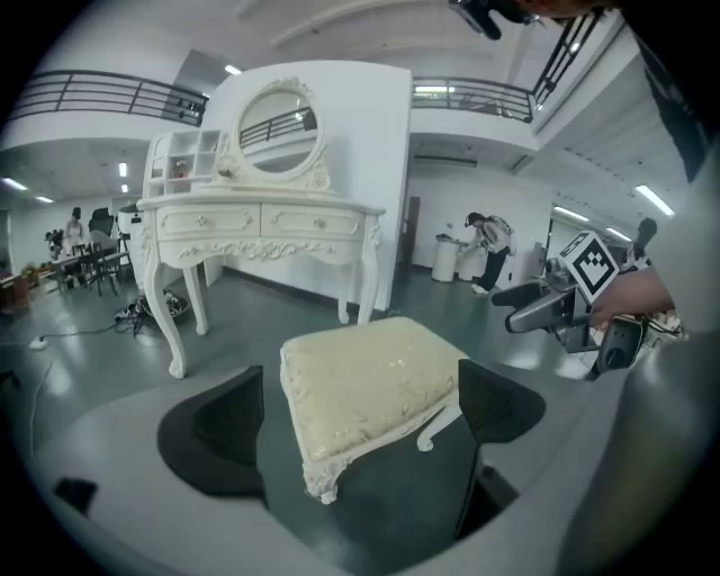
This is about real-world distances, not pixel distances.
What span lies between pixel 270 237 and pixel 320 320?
821mm

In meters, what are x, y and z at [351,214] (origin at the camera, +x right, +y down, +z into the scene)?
(-0.045, -0.276, 0.638)

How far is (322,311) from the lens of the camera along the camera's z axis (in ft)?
4.577

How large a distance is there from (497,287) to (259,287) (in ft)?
13.560

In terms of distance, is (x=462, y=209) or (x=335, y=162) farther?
(x=462, y=209)

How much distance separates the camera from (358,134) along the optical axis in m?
1.044

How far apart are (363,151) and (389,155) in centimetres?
19.9

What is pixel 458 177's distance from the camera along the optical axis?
9.937ft

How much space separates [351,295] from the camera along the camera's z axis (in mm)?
1369

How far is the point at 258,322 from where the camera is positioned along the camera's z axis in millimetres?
1089

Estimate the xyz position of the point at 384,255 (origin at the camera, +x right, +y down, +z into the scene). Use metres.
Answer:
(0.155, -0.209, 1.231)

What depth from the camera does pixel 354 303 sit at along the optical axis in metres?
1.379

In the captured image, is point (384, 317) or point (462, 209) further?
point (462, 209)

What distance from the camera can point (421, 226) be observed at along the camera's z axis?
3.606 m

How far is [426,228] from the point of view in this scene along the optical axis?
357.2 centimetres

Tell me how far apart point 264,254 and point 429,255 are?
3.702 metres

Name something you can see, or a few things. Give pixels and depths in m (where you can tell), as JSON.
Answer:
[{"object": "oval mirror", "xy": [279, 125]}, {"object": "dressing table", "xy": [264, 221], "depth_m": 0.535}]

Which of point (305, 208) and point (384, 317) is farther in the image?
point (384, 317)
